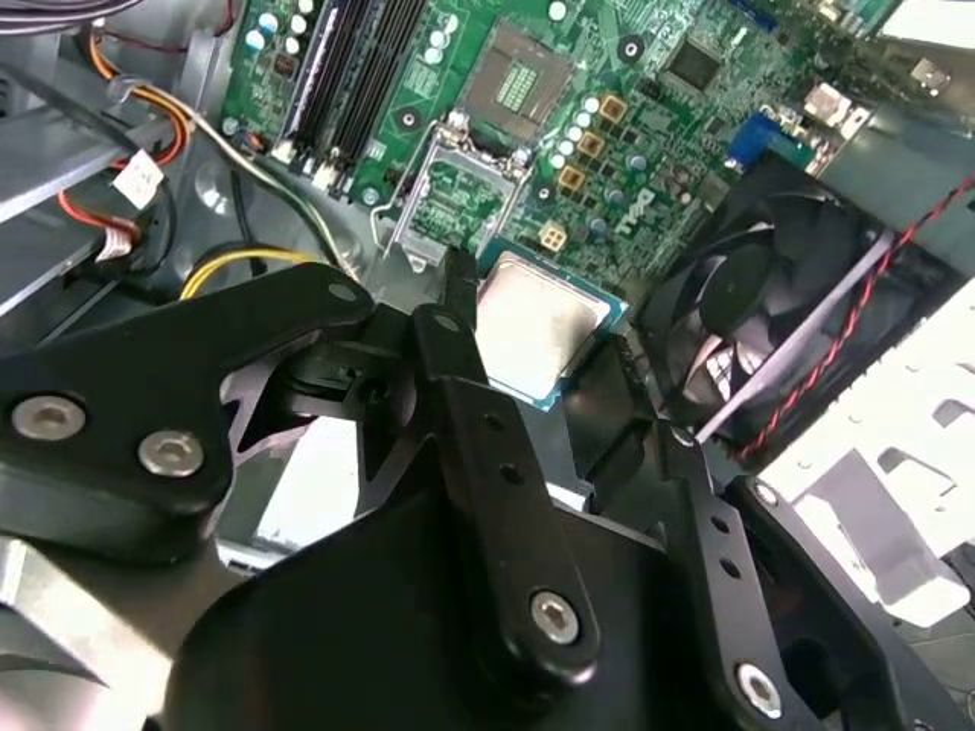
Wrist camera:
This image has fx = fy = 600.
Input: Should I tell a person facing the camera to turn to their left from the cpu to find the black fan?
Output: yes
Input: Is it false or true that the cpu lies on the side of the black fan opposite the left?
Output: false
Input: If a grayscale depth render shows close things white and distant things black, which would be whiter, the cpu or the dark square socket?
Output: the cpu
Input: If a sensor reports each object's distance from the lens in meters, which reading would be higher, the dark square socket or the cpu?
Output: the dark square socket
